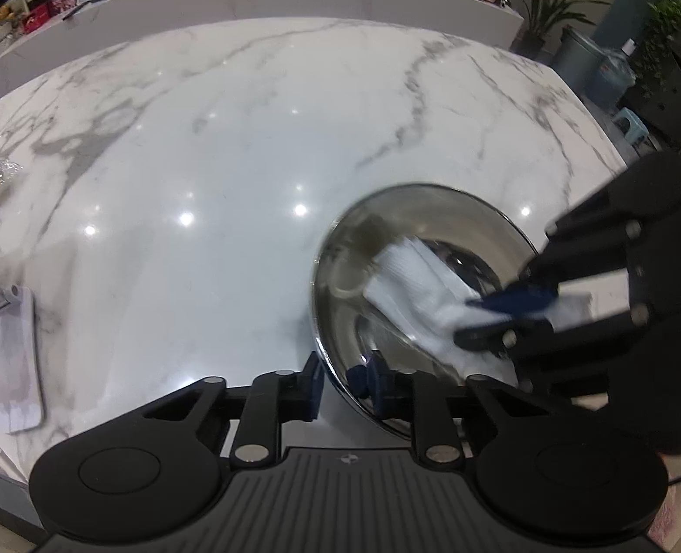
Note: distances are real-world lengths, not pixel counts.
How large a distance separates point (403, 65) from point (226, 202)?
0.282m

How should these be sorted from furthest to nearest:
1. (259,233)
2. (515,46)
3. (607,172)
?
(515,46) → (607,172) → (259,233)

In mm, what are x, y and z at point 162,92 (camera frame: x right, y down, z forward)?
(-188, -194, 264)

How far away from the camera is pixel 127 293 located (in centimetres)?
18.0

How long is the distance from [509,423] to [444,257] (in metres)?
0.119

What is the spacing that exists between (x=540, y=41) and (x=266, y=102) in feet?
5.601

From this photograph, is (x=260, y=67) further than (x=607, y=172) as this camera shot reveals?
No

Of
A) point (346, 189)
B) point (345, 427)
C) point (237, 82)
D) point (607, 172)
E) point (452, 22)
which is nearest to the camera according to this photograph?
point (345, 427)

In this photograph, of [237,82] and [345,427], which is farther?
[237,82]

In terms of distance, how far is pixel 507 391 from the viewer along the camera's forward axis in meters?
0.079

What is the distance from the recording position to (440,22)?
1039 millimetres

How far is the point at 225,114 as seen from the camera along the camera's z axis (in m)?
0.256

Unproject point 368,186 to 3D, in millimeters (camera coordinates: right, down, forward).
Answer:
(21, -68, 240)

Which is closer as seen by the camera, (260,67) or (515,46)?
(260,67)

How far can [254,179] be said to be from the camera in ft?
0.751

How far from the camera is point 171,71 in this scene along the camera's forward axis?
28.1 centimetres

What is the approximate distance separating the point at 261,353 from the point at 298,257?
0.065m

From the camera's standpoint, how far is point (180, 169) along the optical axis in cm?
22.5

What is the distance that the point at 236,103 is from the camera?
0.264 m

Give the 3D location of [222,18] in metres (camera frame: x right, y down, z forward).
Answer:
(-0.472, -1.023, 0.924)

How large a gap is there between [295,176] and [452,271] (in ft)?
0.443

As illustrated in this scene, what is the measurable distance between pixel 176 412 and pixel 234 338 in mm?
108

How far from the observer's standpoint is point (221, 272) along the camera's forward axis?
0.643 ft
